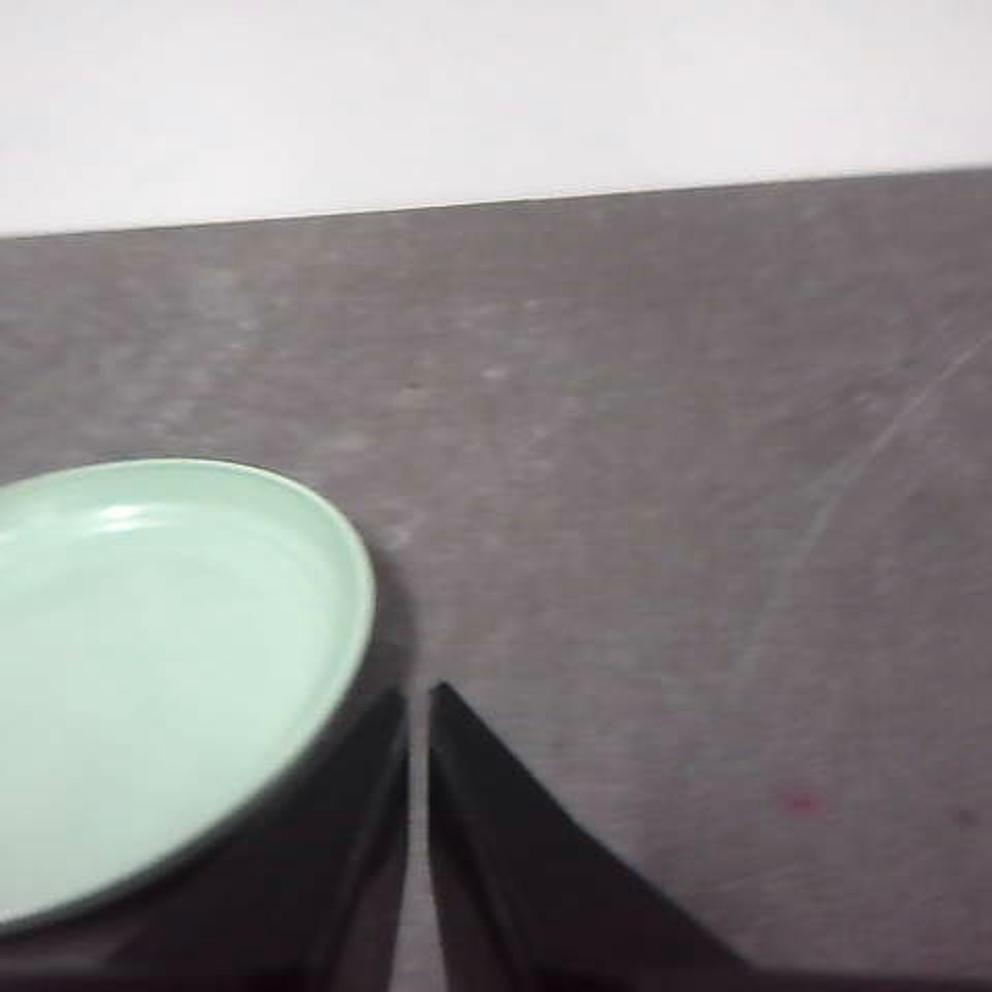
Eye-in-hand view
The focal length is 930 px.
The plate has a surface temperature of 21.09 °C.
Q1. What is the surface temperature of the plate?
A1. The plate's surface temperature is 21.09 °C.

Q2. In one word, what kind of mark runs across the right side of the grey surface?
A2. Scratch

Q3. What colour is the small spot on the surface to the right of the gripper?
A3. The small spot is pinkish red.

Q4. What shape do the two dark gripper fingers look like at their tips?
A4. Tapered to a point

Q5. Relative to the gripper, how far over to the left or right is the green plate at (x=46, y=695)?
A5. 120 millimeters left

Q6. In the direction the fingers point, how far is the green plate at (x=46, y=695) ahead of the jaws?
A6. roughly 157 millimeters

